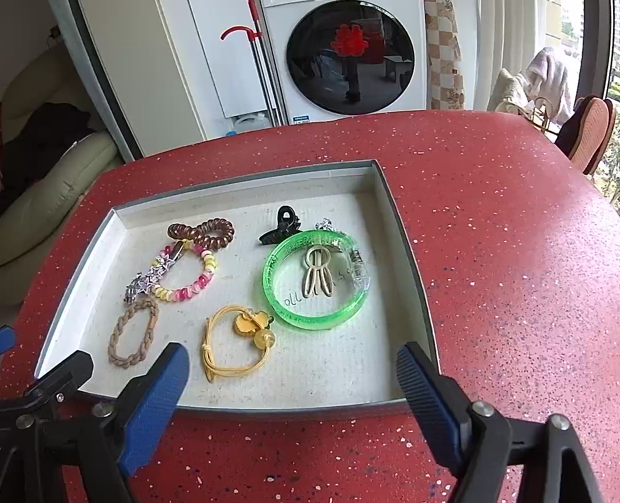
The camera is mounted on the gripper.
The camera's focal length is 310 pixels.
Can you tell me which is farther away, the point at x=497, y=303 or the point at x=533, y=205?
the point at x=533, y=205
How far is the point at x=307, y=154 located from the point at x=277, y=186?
about 9.7 centimeters
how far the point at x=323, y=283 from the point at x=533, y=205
about 23.9 centimeters
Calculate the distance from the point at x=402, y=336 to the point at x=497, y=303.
about 8.1 centimeters
